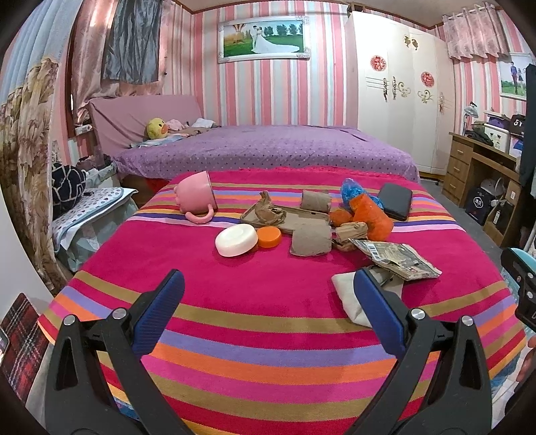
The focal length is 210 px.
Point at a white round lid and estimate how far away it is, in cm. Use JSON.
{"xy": [236, 239], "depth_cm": 27.4}
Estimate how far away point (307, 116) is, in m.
2.72
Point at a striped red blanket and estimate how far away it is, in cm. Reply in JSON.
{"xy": [254, 301], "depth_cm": 21.0}
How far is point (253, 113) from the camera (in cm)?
279.0
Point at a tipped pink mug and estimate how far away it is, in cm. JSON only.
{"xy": [198, 196], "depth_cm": 35.7}
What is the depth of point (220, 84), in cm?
261.2
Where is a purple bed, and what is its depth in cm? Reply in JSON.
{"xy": [268, 147], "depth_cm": 112.2}
